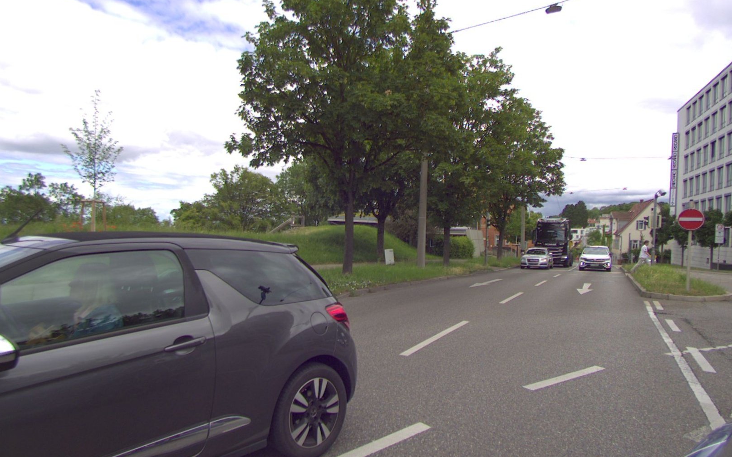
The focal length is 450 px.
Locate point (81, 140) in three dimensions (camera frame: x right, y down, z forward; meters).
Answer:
(-8.80, -2.63, 13.38)

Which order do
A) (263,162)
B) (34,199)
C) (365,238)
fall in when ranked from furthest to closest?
(34,199), (365,238), (263,162)

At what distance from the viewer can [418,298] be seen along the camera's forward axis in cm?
1118

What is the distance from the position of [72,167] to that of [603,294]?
16.0 m

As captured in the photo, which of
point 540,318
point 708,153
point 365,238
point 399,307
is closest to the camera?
point 540,318

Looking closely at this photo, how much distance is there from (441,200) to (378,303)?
13.0 m

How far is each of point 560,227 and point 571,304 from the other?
26.6m

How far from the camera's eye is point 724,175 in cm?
5629

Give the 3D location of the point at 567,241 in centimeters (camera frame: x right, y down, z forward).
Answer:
(1524, 96, 3529)

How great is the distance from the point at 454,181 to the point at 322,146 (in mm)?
9145

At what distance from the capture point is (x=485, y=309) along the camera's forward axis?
9.60 meters

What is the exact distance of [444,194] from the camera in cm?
2199

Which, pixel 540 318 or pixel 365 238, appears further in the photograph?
pixel 365 238

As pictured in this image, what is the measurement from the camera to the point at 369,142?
15.0 metres

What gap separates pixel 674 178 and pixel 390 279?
74.2 metres

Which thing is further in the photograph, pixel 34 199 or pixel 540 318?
pixel 34 199

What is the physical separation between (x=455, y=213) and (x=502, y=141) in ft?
16.4

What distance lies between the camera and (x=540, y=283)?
16.5 meters

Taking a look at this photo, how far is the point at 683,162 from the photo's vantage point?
71.2 metres

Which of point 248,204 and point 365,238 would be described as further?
point 248,204

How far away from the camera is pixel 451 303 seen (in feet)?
34.7

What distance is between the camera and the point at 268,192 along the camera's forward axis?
73.7 m

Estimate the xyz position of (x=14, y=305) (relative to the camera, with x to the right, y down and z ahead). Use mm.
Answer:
(-2307, 484, 2795)
